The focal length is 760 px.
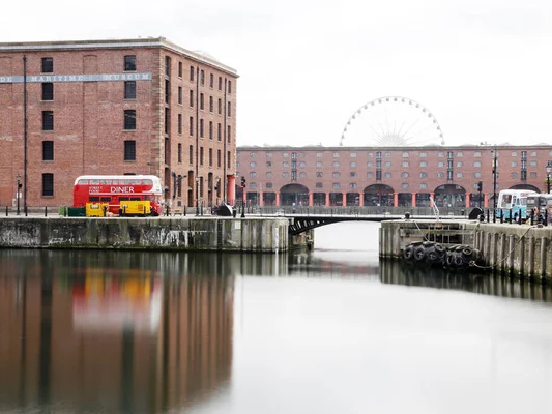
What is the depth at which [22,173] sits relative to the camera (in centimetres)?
6830

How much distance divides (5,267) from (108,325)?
1959 cm

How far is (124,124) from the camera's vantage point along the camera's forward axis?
6723 centimetres

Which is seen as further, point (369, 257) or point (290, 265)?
point (369, 257)

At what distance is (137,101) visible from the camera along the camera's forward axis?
218ft

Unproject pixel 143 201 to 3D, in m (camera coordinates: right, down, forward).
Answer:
(-10.16, -0.44, 58.09)

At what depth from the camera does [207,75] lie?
251 ft

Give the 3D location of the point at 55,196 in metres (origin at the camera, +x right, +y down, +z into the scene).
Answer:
(-19.77, -0.97, 67.88)

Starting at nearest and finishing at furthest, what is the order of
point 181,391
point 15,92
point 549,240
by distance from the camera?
point 181,391 < point 549,240 < point 15,92

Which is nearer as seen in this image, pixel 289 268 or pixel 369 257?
pixel 289 268

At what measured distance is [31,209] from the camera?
222ft

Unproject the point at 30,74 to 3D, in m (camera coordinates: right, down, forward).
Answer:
(-21.96, -11.90, 67.74)

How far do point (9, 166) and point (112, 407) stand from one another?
5556 centimetres

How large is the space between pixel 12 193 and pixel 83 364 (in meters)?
51.0

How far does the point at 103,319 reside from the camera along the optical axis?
2893 centimetres

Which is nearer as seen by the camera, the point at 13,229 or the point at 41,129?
the point at 13,229

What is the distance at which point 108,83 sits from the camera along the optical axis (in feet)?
220

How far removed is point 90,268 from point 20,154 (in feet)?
92.0

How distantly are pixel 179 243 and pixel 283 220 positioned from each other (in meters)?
7.88

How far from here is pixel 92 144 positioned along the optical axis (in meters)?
67.6

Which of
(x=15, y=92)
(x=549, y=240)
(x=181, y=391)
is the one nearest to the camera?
(x=181, y=391)

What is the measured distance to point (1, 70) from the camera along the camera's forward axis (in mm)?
68161

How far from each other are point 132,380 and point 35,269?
86.0 feet
